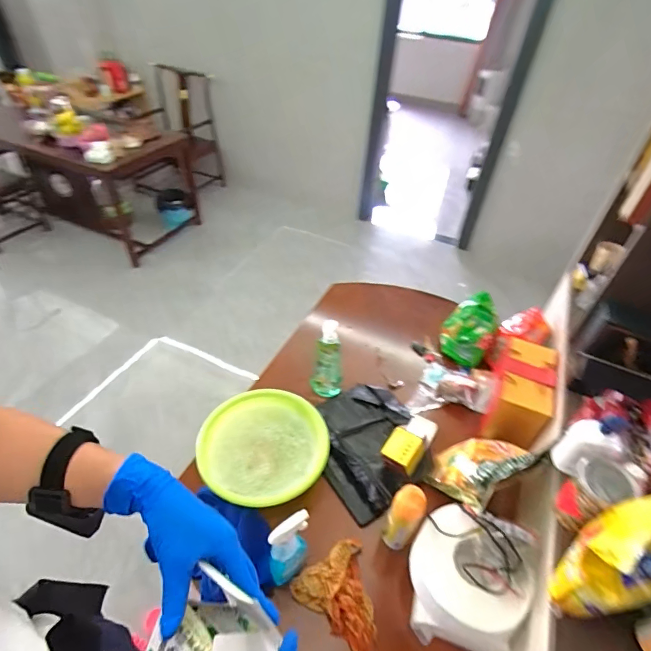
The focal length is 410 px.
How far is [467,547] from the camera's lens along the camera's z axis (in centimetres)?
83.2

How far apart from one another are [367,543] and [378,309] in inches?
37.60

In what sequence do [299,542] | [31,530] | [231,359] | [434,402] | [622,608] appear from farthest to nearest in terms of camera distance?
1. [231,359]
2. [31,530]
3. [434,402]
4. [299,542]
5. [622,608]

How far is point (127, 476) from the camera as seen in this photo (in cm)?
37.9

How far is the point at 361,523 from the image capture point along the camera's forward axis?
1033 millimetres

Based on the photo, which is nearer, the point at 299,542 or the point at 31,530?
the point at 299,542

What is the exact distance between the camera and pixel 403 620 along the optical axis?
910 millimetres

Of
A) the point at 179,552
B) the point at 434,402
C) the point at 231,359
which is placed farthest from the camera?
the point at 231,359

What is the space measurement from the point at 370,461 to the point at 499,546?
0.396 metres

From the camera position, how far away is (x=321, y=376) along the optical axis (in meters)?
1.249

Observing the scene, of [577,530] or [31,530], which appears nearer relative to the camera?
[577,530]

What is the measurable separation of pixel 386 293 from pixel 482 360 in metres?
0.508

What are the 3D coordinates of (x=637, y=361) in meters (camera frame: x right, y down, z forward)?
(0.786, 0.090, 1.025)

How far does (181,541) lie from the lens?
0.365 m

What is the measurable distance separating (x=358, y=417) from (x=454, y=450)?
29.0 cm

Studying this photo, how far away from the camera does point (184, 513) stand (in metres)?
0.379

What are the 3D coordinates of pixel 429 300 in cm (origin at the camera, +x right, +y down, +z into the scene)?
(43.1, -10.4, 168.7)

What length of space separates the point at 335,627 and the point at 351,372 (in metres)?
0.761

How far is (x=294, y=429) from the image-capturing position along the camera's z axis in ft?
3.712

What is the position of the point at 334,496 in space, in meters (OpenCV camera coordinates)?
(0.022, 0.448, 1.065)

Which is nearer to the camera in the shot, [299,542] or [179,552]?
[179,552]

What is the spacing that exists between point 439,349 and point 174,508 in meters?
1.181

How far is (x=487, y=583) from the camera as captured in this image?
2.626ft
